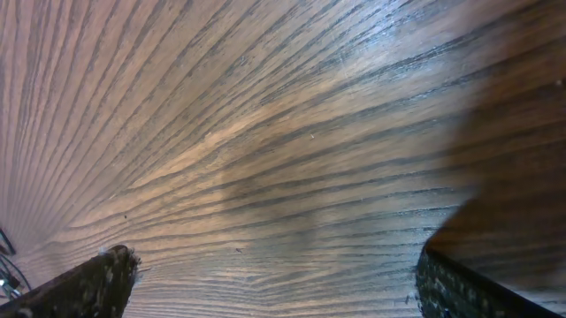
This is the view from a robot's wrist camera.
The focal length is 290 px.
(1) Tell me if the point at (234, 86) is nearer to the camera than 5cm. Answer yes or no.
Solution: no
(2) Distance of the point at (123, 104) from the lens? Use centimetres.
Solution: About 14.6cm from the camera.
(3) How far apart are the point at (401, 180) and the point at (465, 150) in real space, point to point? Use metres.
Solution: Looks like 0.020m.
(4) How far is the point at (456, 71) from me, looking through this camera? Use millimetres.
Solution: Estimated at 71mm.
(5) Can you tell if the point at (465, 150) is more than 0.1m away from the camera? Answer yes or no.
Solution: no
